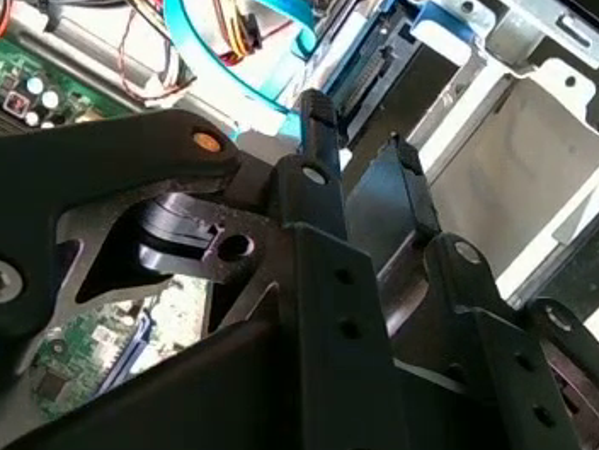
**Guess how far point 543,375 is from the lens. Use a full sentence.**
Along the camera's viewing axis, point 543,375 is 9.6 cm out.

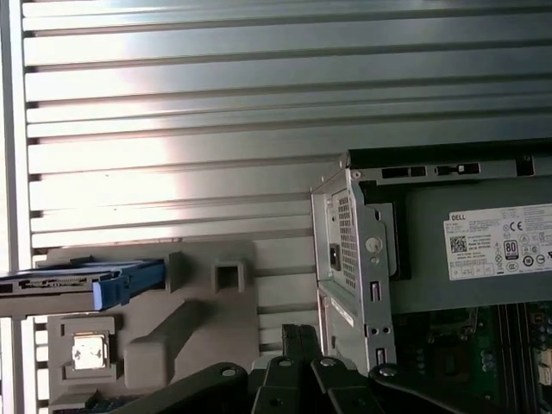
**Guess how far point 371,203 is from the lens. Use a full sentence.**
Along the camera's viewing axis, point 371,203 is 19.9 cm out.

